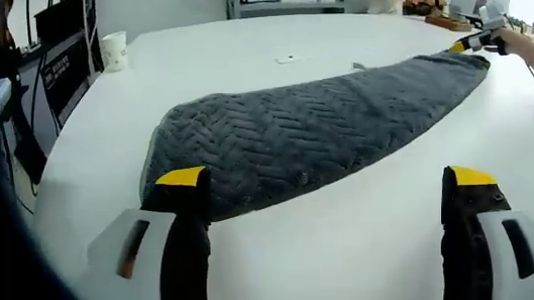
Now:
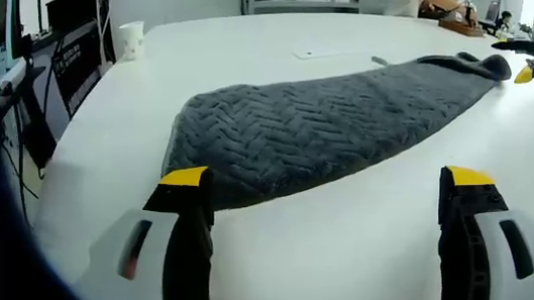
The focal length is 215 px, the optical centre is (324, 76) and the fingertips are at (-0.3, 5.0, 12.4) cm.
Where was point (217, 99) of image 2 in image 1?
[195, 110]
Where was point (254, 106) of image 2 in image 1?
[232, 116]
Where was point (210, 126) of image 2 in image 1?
[187, 139]
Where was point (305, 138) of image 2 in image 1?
[281, 148]
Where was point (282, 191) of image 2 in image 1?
[257, 204]
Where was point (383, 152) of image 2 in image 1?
[362, 159]
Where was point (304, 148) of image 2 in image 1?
[280, 159]
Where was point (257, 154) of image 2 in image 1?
[233, 166]
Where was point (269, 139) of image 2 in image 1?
[244, 150]
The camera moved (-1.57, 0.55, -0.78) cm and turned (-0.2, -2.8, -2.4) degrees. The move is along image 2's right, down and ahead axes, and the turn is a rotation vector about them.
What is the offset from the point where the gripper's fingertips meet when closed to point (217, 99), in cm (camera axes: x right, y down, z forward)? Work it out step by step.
Same point in image 1: (195, 110)
Lens distortion: too large to triangulate
Estimated depth ~ 24.5 cm
Right of the camera ~ -13.4 cm
Down from the camera ~ 2.9 cm
From the fingertips = (right, down, depth) - fingertips = (-13.4, 2.9, 24.5) - (-0.3, 5.0, 12.4) = (-13.1, -2.1, 12.1) cm
Between the fingers? no
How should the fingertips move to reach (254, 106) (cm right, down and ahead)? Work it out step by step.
Same point in image 1: (232, 116)
Lens distortion: too large to triangulate
Estimated depth ~ 24.8 cm
Right of the camera ~ -8.4 cm
Down from the camera ~ 3.6 cm
From the fingertips = (right, down, depth) - fingertips = (-8.4, 3.6, 24.8) - (-0.3, 5.0, 12.4) = (-8.1, -1.4, 12.4) cm
Between the fingers? no
